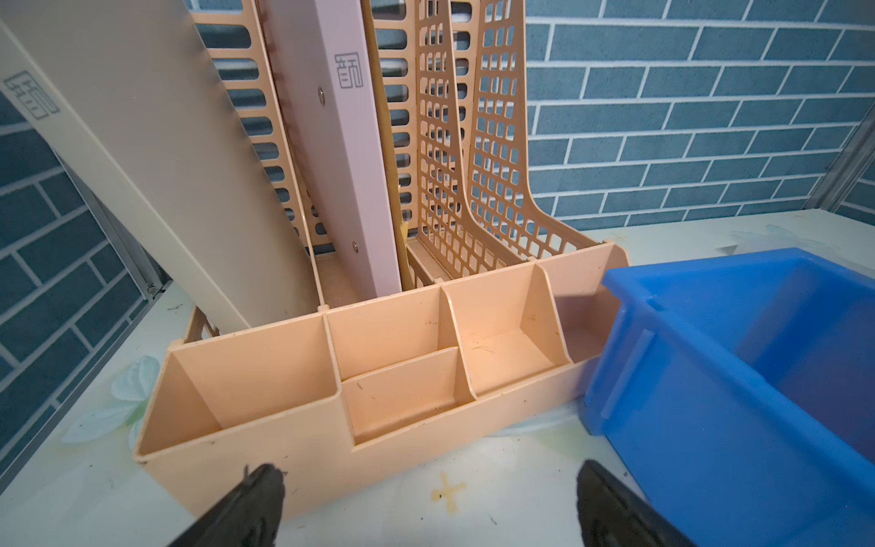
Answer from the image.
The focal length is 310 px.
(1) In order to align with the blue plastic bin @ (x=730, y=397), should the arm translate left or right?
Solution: right
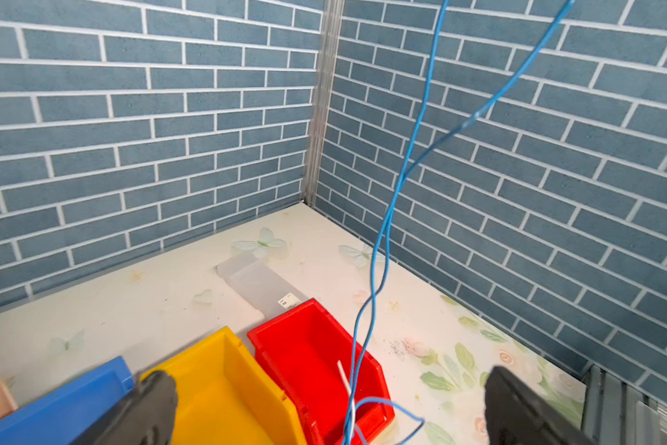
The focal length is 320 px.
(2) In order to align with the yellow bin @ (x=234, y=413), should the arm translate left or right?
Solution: left
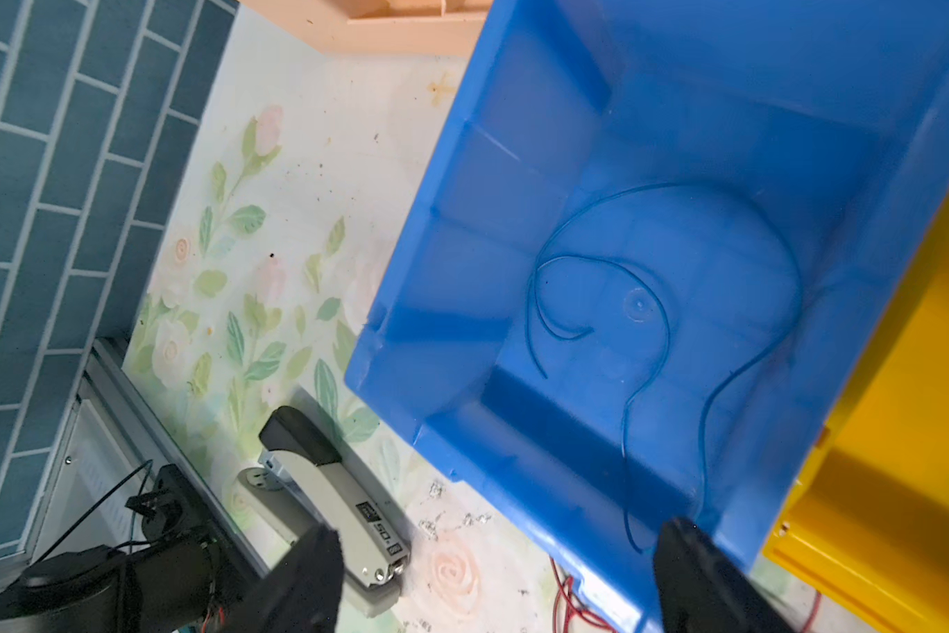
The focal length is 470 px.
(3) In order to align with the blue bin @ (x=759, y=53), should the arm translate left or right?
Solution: right
